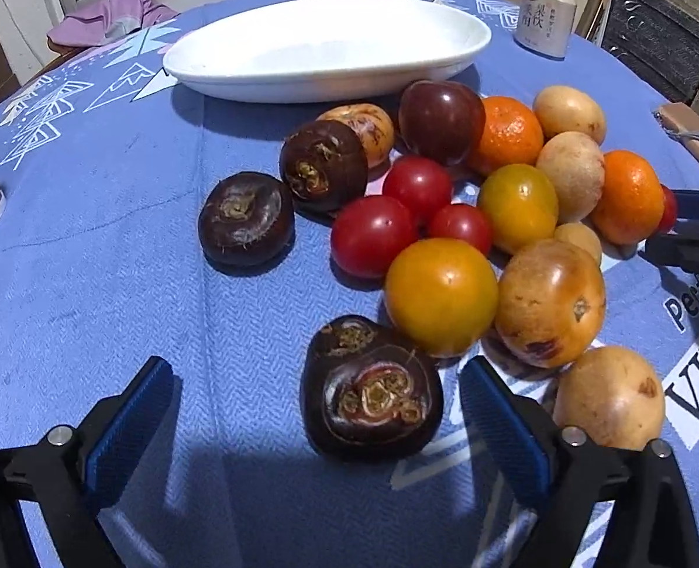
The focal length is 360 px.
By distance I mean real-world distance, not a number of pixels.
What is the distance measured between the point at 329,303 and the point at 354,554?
91mm

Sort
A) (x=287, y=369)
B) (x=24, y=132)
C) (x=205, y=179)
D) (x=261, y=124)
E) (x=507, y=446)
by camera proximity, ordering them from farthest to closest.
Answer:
(x=24, y=132), (x=261, y=124), (x=205, y=179), (x=287, y=369), (x=507, y=446)

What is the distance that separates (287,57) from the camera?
25.3 centimetres

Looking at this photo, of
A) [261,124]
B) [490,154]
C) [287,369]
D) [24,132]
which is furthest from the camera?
[24,132]

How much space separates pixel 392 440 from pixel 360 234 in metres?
0.069

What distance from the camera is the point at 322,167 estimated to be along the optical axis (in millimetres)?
137

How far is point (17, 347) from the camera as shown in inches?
4.60

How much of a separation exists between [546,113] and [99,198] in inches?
9.99

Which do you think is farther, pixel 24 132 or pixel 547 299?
pixel 24 132

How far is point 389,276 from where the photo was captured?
11.3 centimetres

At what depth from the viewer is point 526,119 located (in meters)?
0.150

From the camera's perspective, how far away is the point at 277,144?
7.49 inches

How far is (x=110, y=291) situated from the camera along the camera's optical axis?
137 millimetres

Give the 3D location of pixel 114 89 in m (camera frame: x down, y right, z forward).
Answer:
(-0.193, -0.231, 0.262)

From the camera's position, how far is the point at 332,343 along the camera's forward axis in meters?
0.105

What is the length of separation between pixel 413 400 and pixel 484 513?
0.162 ft

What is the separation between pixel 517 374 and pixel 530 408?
0.041 meters

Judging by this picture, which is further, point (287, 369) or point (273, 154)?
point (273, 154)

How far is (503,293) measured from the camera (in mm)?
109

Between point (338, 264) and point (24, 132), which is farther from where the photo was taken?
point (24, 132)

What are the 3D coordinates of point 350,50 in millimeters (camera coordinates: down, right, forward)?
(-195, 5, 256)

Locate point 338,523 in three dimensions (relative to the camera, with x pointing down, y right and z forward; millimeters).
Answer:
(74, -2, 94)
